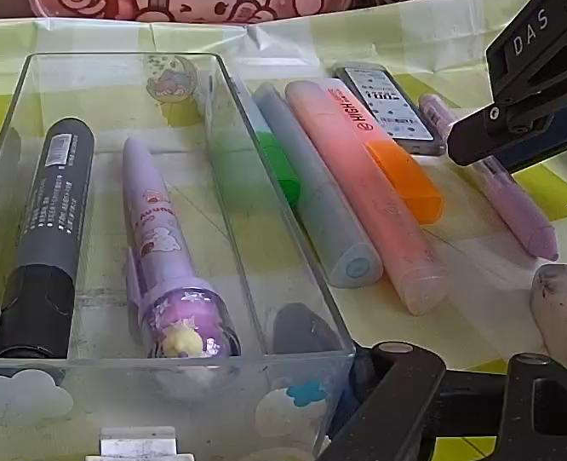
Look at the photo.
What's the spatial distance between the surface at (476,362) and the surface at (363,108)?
My estimate is 147 mm.
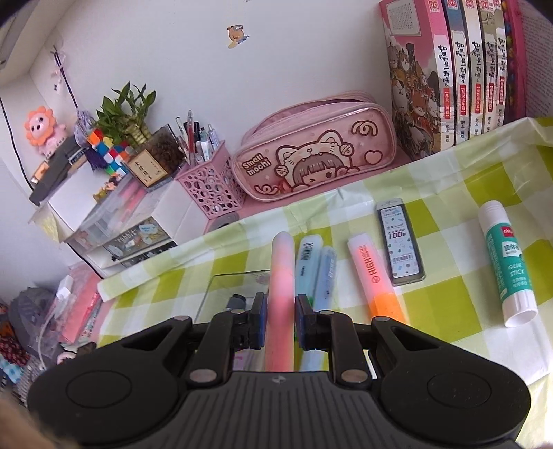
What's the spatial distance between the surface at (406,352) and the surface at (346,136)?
My estimate is 286 mm.
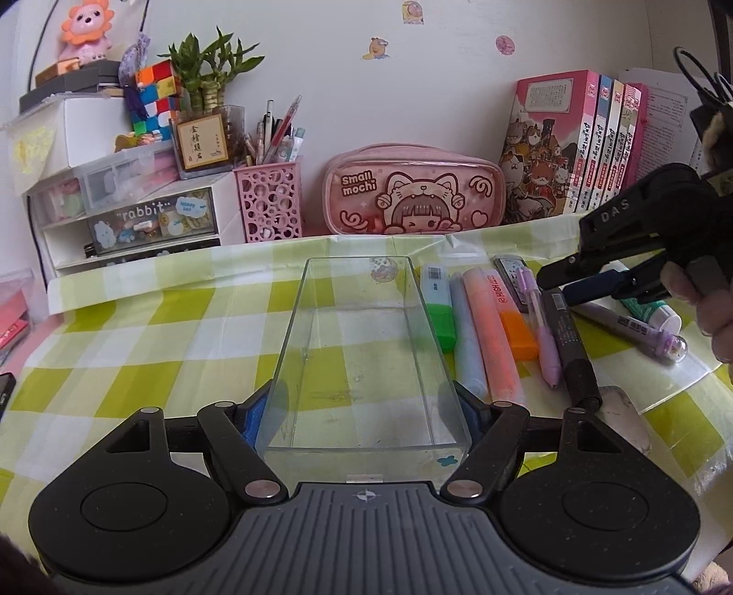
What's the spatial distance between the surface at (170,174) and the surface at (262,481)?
My estimate is 387 mm.
